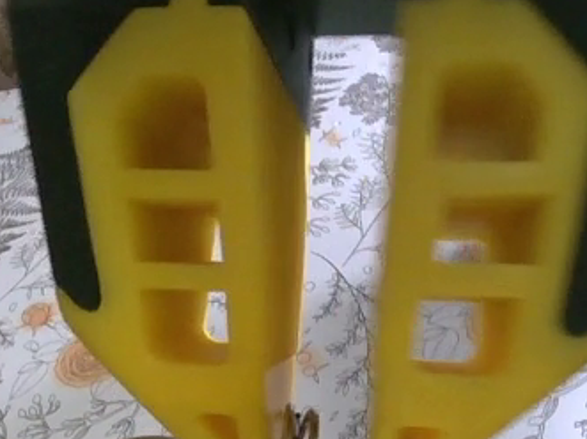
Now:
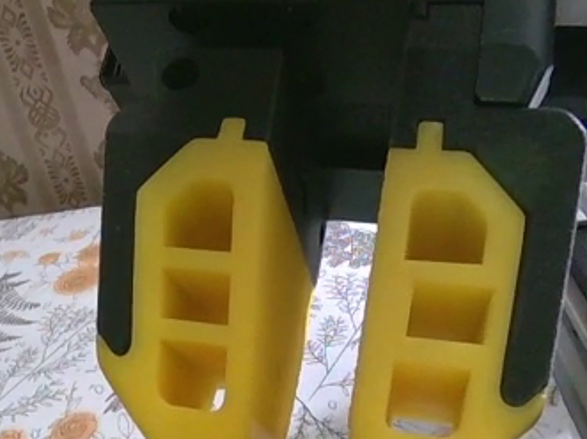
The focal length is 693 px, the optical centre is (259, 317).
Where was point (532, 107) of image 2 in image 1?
moved
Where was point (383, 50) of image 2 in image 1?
moved
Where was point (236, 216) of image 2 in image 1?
moved
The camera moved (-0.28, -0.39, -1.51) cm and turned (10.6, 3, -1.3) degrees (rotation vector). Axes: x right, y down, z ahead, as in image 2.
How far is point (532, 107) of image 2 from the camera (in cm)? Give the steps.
In image 1: it moved, so can't triangulate
Estimated depth ≈ 9.6 cm
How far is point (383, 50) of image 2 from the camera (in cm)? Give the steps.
In image 1: it moved, so can't triangulate
Estimated depth ≈ 10.7 cm
